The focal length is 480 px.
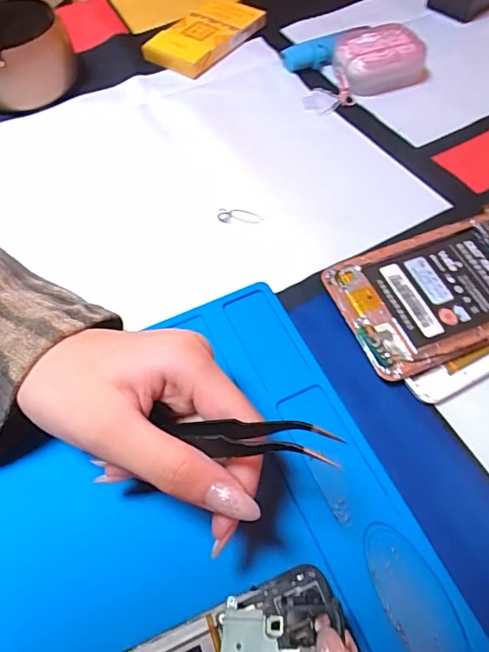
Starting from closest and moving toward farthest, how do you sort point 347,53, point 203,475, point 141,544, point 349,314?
point 203,475, point 141,544, point 349,314, point 347,53

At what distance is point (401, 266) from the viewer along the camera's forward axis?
0.876 ft

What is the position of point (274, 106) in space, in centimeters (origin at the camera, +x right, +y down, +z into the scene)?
(2.4, -17.1, 36.4)

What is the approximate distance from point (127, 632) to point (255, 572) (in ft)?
0.18

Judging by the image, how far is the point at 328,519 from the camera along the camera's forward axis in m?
0.21

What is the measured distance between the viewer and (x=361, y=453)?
0.741 feet

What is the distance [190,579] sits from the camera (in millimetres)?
203

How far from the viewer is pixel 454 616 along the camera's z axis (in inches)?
7.64

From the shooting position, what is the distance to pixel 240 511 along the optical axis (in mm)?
170

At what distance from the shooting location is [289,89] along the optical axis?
0.37 m

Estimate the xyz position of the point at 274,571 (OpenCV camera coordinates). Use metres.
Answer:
(0.012, 0.099, 0.202)

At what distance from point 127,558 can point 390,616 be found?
0.356 ft

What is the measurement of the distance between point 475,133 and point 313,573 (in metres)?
0.31

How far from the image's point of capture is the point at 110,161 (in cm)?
38.6

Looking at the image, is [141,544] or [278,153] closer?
[141,544]

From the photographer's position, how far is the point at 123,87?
15.01 inches

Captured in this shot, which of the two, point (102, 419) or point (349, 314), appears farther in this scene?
point (349, 314)

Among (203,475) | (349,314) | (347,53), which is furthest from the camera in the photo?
(347,53)

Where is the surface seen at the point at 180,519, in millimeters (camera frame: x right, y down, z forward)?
(-28, 84, 215)

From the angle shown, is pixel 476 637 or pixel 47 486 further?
pixel 47 486

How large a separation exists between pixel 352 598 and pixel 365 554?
0.057 ft

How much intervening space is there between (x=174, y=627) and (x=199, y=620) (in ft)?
0.03

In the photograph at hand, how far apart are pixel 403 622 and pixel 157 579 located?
98 mm
